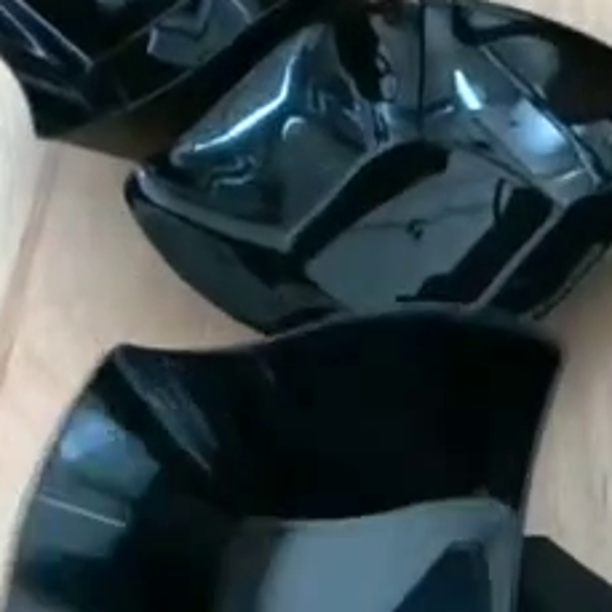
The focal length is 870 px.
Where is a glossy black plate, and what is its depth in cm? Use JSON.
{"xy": [431, 161], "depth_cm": 15.9}
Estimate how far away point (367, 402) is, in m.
0.128
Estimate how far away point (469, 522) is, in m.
0.139
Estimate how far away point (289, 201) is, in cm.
16.3
